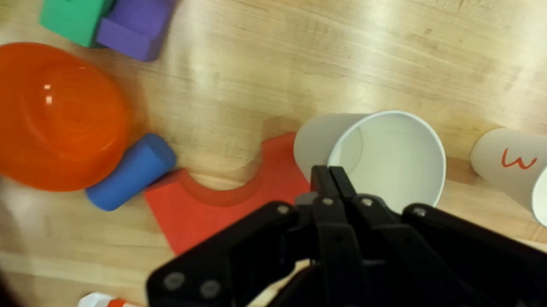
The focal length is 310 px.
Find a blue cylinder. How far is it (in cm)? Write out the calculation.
Pixel: (130, 172)
Edge pixels: (97, 207), (167, 144)
Apparent size = sqrt((167 - 97)^2 + (207 - 144)^2) = 94 px
Actual size ≈ 8.1 cm
Depth = focal length * actual size / apparent size = 310 * 8.1 / 94 = 26.7 cm
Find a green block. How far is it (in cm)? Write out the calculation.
Pixel: (74, 19)
Edge pixels: (40, 23), (97, 23)
Apparent size = 97 - 40 = 57 px
Actual size ≈ 4.0 cm
Depth = focal length * actual size / apparent size = 310 * 4.0 / 57 = 21.8 cm
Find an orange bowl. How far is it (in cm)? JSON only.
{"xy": [64, 119], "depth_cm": 28.3}
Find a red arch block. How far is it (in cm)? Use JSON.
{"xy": [205, 213], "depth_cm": 29.3}
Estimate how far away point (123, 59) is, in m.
0.274
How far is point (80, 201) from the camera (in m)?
0.316
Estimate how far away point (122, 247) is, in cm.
33.9
